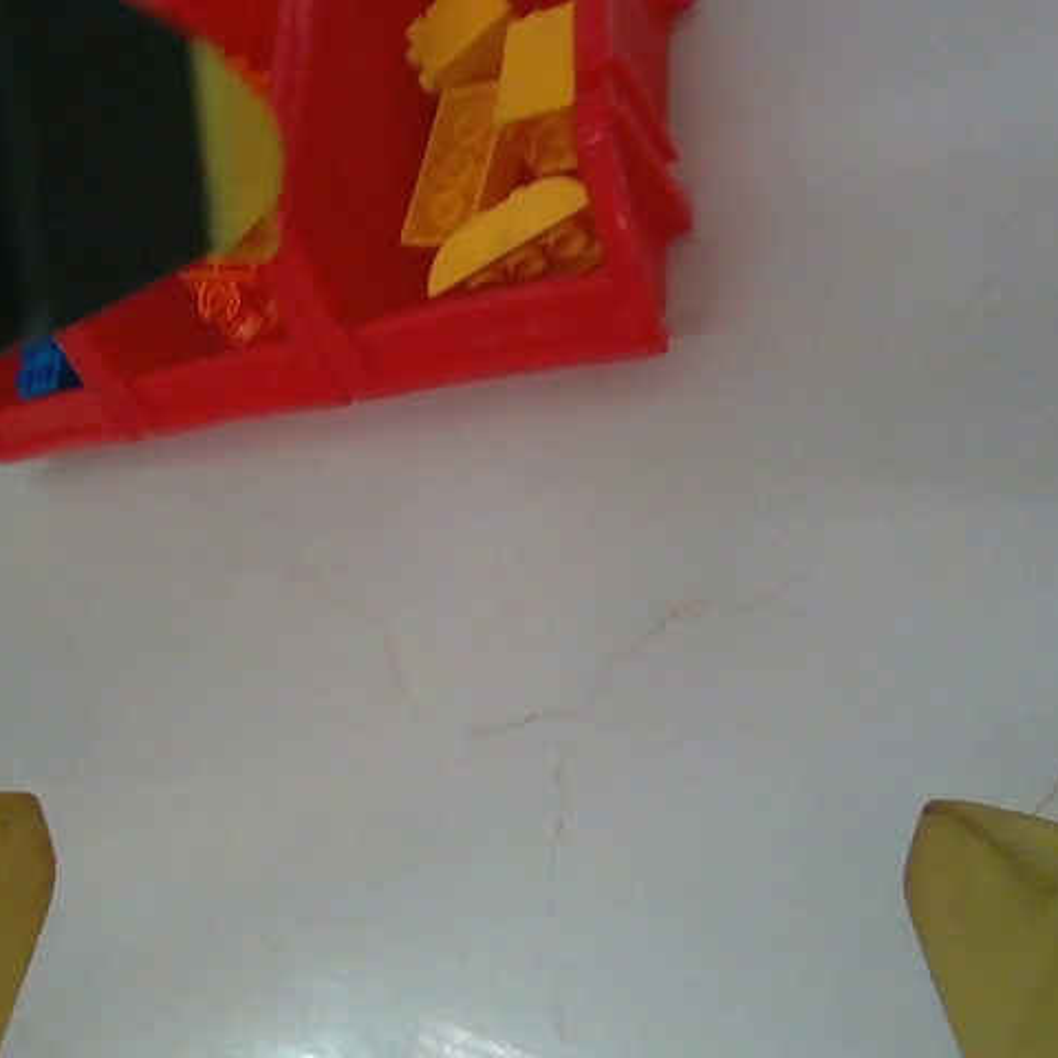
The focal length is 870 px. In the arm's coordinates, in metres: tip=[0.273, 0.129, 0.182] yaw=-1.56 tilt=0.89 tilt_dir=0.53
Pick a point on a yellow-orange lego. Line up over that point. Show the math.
Yellow-orange lego: at (468, 164)
Spot straight below the gripper: (803, 800)
Gap right in the picture ≈ -0.094 m
Gap up in the picture ≈ 0.223 m
Picture right, in the arm's axes = (cos(yaw), sin(yaw)) = (cos(-1.56), sin(-1.56)) = (0.011, -1.000)
Picture up, in the arm's axes = (-sin(yaw), cos(yaw)) = (1.000, 0.011)
Move = gap right · picture right + gap up · picture up = -0.094 · (0.011, -1.000) + 0.223 · (1.000, 0.011) = (0.222, 0.096) m
Goal = tip + move = (0.273, 0.129) + (0.222, 0.096) = (0.495, 0.225) m
Length of the move = √(0.222² + 0.096²) = 0.242 m
Lined up before the move (within 0.02 m)? 0.242 ≥ 0.02, so no
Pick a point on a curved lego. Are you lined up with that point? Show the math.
Curved lego: at (532, 236)
Spot straight below the gripper: (803, 800)
Gap right in the picture ≈ -0.062 m
Gap up in the picture ≈ 0.175 m
Picture right, in the arm's axes = (cos(yaw), sin(yaw)) = (cos(-1.56), sin(-1.56)) = (0.011, -1.000)
Picture up, in the arm's axes = (-sin(yaw), cos(yaw)) = (1.000, 0.011)
Move = gap right · picture right + gap up · picture up = -0.062 · (0.011, -1.000) + 0.175 · (1.000, 0.011) = (0.174, 0.064) m
Goal = tip + move = (0.273, 0.129) + (0.174, 0.064) = (0.447, 0.193) m
Length of the move = √(0.174² + 0.064²) = 0.185 m
Lined up (within 0.02 m)? 0.185 ≥ 0.02, so no
